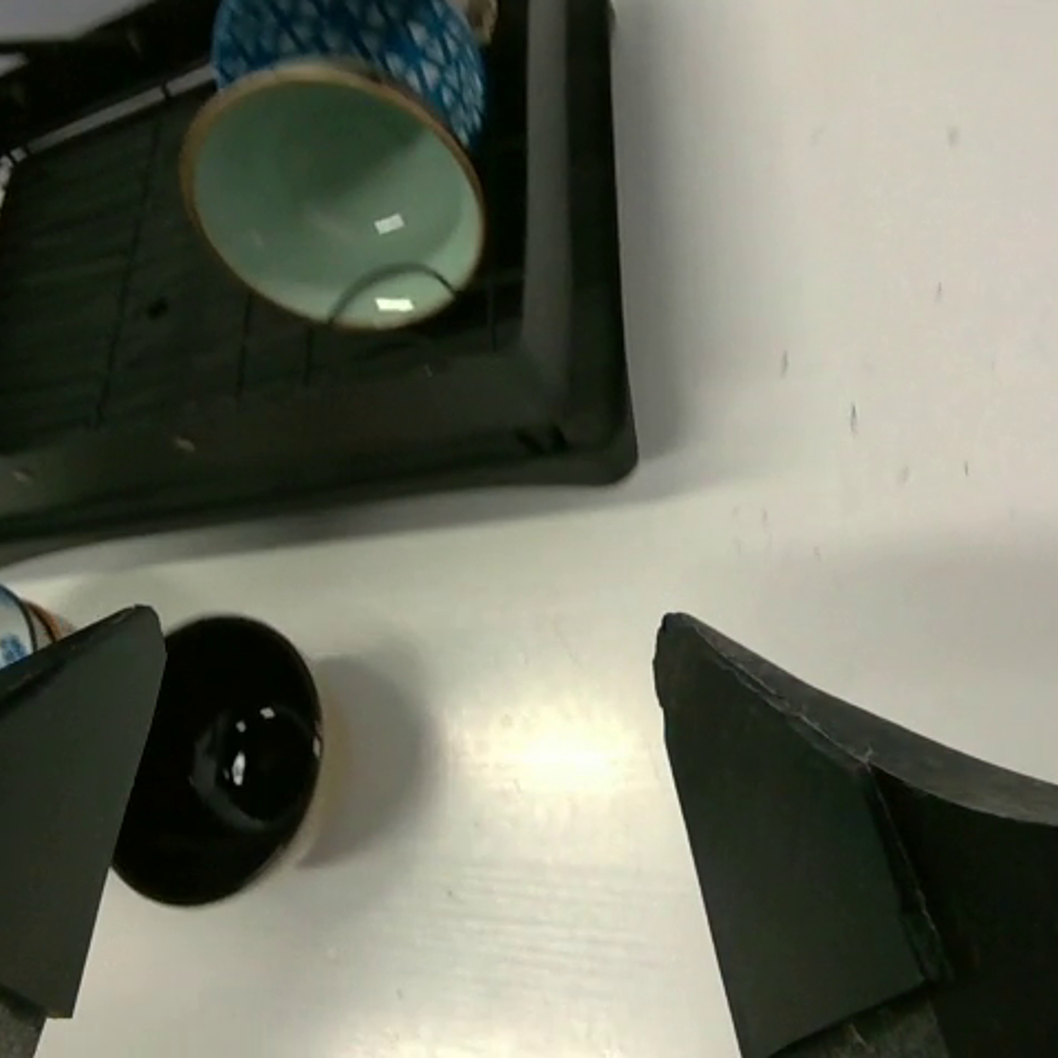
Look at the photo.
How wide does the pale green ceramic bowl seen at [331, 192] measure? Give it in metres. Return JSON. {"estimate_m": 0.12}
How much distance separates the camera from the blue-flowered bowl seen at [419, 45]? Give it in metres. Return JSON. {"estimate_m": 0.35}
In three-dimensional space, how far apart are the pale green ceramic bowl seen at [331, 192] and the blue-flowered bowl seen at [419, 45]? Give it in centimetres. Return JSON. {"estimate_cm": 7}
